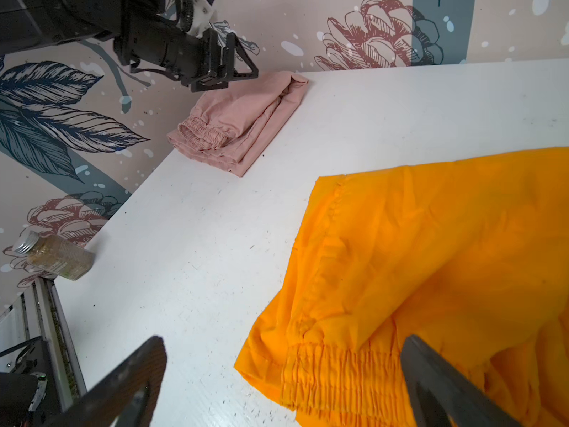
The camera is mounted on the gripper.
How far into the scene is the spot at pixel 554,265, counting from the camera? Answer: about 17.8 centimeters
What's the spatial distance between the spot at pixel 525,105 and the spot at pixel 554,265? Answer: about 24.1 centimeters
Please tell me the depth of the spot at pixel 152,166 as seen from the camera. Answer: about 70.2 centimeters
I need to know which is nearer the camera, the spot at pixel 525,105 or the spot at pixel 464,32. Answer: the spot at pixel 525,105
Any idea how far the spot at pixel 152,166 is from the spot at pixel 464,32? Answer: about 76.3 centimeters
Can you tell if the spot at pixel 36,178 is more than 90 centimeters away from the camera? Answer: nope
